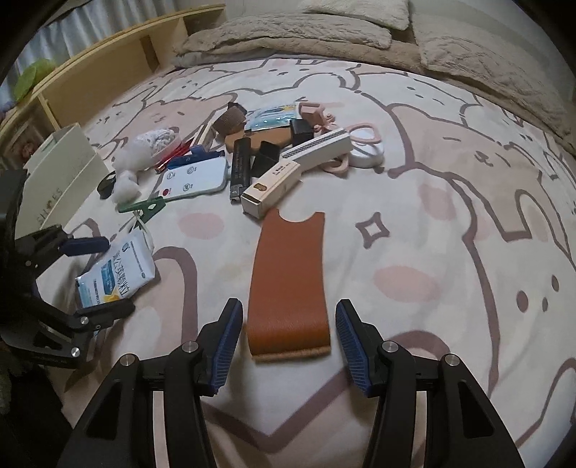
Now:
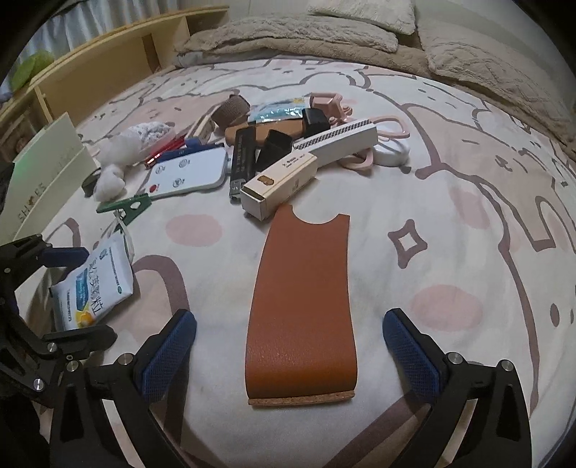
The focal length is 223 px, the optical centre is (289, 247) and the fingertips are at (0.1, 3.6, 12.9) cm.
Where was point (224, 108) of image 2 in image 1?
[223, 119]
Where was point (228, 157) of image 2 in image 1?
[228, 165]
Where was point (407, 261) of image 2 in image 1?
[371, 244]
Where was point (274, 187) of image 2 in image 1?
[267, 192]
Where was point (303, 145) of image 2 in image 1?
[289, 154]
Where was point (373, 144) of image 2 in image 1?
[349, 149]
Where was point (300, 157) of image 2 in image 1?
[286, 165]
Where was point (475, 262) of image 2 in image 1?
[435, 248]
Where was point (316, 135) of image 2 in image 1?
[300, 145]
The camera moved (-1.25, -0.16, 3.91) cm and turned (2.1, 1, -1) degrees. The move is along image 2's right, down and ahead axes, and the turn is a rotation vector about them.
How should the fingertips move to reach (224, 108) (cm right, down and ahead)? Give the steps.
Same point in image 1: (223, 119)
Lens distortion: too large to triangulate
Depth by eye ≈ 20.7 cm
Right of the camera ≈ -7.4 cm
Down from the camera ≈ -15.7 cm
Offset = (right, down, depth) − fingertips = (-7.4, -15.7, 20.7) − (0.1, 3.6, 12.9) = (-7.5, -19.3, 7.8) cm
Between the fingers? no
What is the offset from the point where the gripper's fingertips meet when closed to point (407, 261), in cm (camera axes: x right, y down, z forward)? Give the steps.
Same point in image 1: (371, 244)
Lens distortion: too large to triangulate
Depth by eye ≈ 11.6 cm
Right of the camera ≈ 6.8 cm
Down from the camera ≈ 0.8 cm
Offset = (right, down, depth) − fingertips = (6.8, 0.8, 11.6) − (0.1, 3.6, 12.9) = (6.7, -2.8, -1.3) cm
Between the fingers? no
